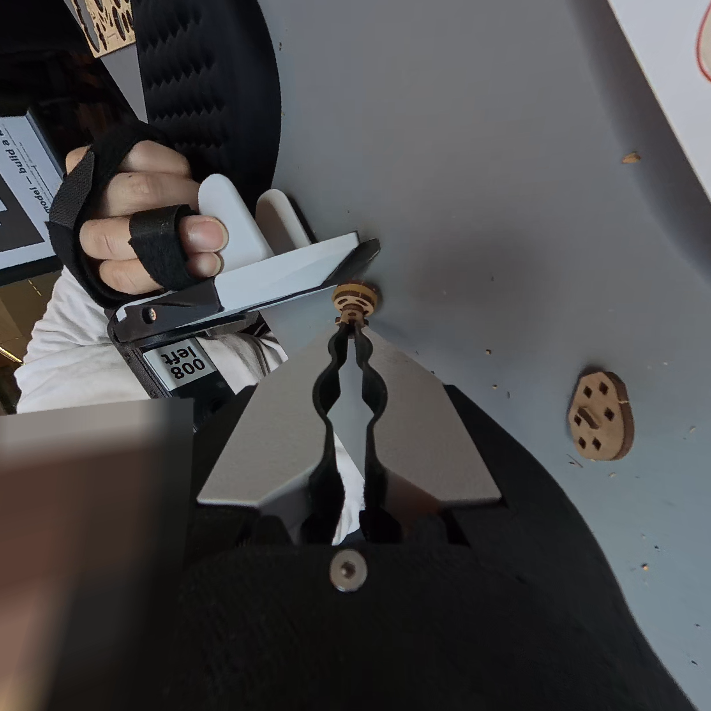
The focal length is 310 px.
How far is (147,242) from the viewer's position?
0.13m

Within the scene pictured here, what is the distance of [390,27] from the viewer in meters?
0.10

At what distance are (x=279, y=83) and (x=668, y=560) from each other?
0.822 ft

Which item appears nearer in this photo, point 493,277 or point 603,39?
point 603,39

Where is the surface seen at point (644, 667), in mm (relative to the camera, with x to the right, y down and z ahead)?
(40, 43, 44)

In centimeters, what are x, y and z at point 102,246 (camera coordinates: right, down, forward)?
(-11.7, -5.1, 14.4)

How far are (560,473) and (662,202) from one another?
0.10 meters

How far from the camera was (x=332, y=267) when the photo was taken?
13.2 cm

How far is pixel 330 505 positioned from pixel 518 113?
26.3 centimetres

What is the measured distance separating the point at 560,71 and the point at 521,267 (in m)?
0.05

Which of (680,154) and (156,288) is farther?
(156,288)

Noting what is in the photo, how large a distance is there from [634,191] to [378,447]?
0.09 metres

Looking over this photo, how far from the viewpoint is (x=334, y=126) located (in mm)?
135

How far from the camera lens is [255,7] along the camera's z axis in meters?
0.13

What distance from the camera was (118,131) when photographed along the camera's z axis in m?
0.16

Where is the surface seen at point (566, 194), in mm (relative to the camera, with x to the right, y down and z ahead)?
(58, -44, 87)

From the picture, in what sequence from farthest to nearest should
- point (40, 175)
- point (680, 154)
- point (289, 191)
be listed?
1. point (40, 175)
2. point (289, 191)
3. point (680, 154)

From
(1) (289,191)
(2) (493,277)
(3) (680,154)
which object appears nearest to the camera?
(3) (680,154)

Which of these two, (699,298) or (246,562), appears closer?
(246,562)

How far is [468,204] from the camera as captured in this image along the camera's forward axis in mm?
108

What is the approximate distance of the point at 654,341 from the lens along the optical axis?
0.286ft

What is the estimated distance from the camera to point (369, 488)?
0.261 ft

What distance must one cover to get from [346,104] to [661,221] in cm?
11.5
